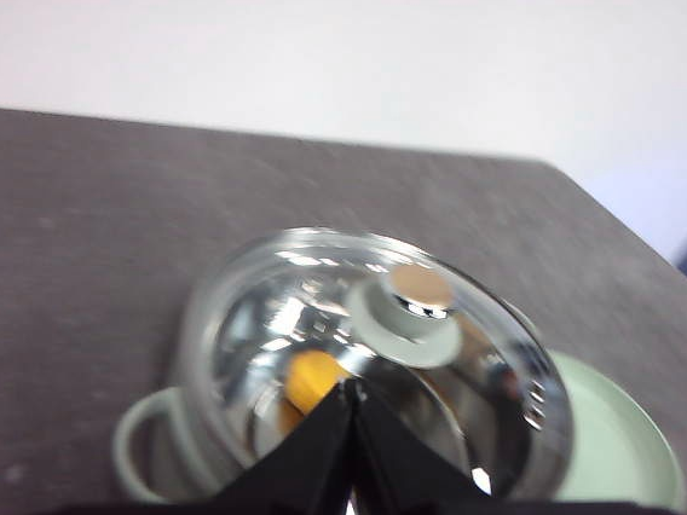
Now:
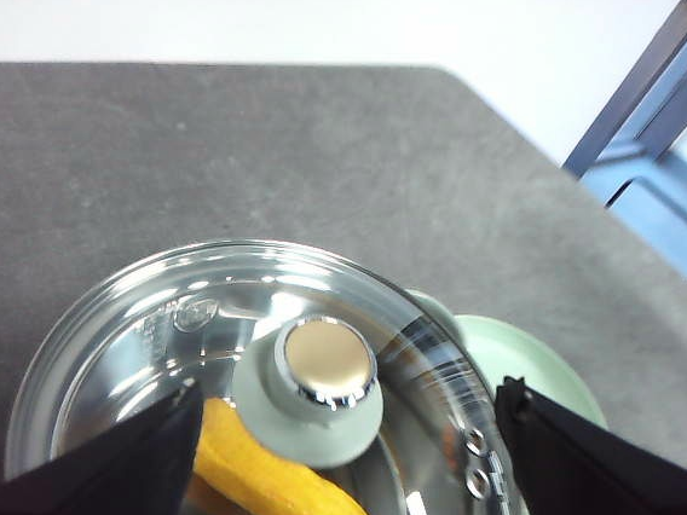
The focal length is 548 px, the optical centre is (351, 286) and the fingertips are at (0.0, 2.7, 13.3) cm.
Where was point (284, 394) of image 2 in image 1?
[387, 305]
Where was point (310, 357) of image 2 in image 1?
[408, 285]
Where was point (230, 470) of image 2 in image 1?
[314, 390]
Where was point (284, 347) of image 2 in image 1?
[390, 277]
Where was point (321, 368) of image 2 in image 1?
[415, 292]
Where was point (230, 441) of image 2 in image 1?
[323, 371]
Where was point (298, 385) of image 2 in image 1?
[397, 297]
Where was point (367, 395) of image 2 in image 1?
[445, 320]
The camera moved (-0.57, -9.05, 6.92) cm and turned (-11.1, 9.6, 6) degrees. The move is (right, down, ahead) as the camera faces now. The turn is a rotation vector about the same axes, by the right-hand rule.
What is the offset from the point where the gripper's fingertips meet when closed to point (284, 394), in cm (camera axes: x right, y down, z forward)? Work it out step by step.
In image 1: (387, 305)
Lens distortion: small
Without the rotation = (387, 305) rotated by (11.1, -9.6, -6) degrees = (291, 199)
Parallax in y = 199 − 394 = -195 px
Pixels from centre = 199 − 286 = -87 px
Depth = (focal length × move down − pixels from centre × move ahead) ÷ parallax = (548 × (-9.05) − (-87) × 6.92) ÷ (-195) = (-4959.4 − (-602.04)) ÷ (-195) = -4357.36 ÷ (-195) = 22.3 cm
Right of the camera = (x − centre x) × depth ÷ focal length = (284 − 351) × 22.3 ÷ 548 = -2.7 cm
Down from the camera = (y − centre y) × depth ÷ focal length = (394 − 286) × 22.3 ÷ 548 = 4.4 cm
Offset = (right, down, depth) − fingertips = (-2.7, 4.4, 22.3) − (0.0, 2.7, 13.3) = (-2.7, 1.7, 9.0) cm
Between the fingers? no
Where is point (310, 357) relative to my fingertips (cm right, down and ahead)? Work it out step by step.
In image 1: (408, 285)
Lens distortion: small
Without the rotation = (408, 285) rotated by (11.1, -9.6, -6) degrees = (310, 176)
Parallax in y = 176 − 357 = -181 px
Pixels from centre = 176 − 286 = -110 px
Depth = (focal length × move down − pixels from centre × move ahead) ÷ parallax = (548 × (-9.05) − (-110) × 6.92) ÷ (-181) = (-4959.4 − (-761.2)) ÷ (-181) = -4198.2 ÷ (-181) = 23.2 cm
Right of the camera = (x − centre x) × depth ÷ focal length = (310 − 351) × 23.2 ÷ 548 = -1.7 cm
Down from the camera = (y − centre y) × depth ÷ focal length = (357 − 286) × 23.2 ÷ 548 = 3.0 cm
Offset = (right, down, depth) − fingertips = (-1.7, 3.0, 23.2) − (0.0, 2.7, 13.3) = (-1.7, 0.3, 9.9) cm
Between the fingers? no
